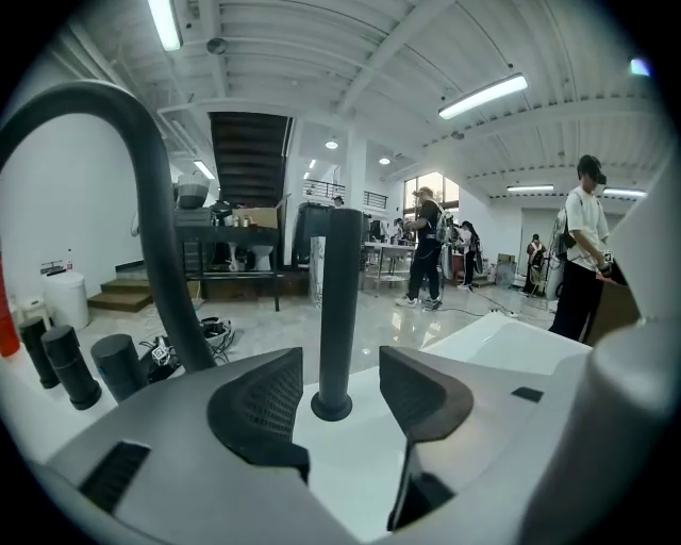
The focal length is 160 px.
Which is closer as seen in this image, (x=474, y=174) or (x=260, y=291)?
(x=260, y=291)

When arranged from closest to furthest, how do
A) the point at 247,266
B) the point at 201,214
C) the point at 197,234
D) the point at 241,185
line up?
the point at 197,234 < the point at 201,214 < the point at 247,266 < the point at 241,185

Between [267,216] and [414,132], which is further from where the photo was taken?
[414,132]

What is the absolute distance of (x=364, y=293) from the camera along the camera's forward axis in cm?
378.0

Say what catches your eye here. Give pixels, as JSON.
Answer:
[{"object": "rod", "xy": [341, 299]}]

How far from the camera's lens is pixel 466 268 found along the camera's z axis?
531.9 centimetres

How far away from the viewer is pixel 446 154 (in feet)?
13.663

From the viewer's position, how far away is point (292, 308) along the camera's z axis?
2.596 meters

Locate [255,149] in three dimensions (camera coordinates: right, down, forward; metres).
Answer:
(-2.442, -3.237, 3.424)

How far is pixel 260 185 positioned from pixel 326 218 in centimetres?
291.5

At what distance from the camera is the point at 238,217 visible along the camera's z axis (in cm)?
250.4

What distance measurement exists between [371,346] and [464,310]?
8.361ft

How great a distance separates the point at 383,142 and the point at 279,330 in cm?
492.5

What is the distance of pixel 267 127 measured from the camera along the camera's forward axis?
3.002 meters

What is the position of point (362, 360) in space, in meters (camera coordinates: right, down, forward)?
(0.165, 0.934, 1.504)

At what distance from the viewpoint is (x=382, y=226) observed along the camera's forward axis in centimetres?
484.8

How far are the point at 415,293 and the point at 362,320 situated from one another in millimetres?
1459

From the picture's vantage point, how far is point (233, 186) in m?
4.159
